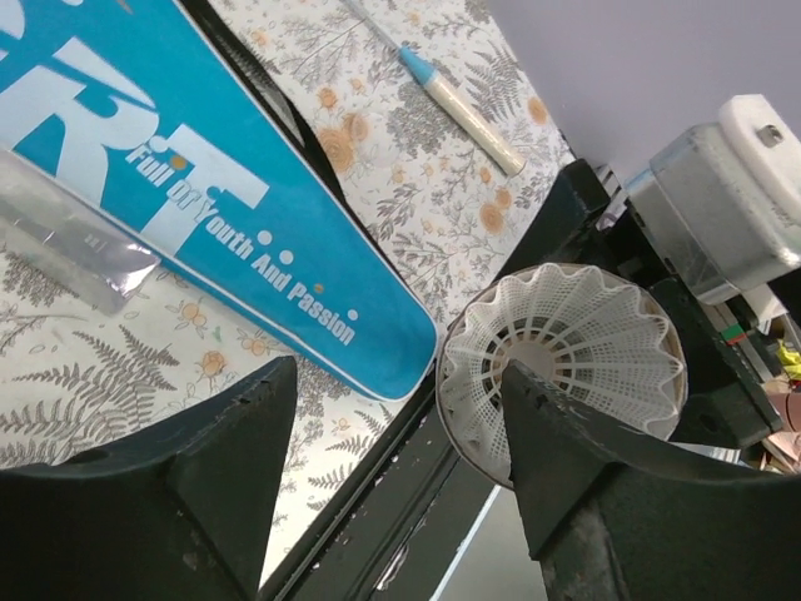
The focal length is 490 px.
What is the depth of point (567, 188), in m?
0.18
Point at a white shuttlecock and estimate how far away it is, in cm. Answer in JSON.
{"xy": [582, 326], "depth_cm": 14.4}
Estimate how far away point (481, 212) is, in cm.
59.7
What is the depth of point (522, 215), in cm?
64.3
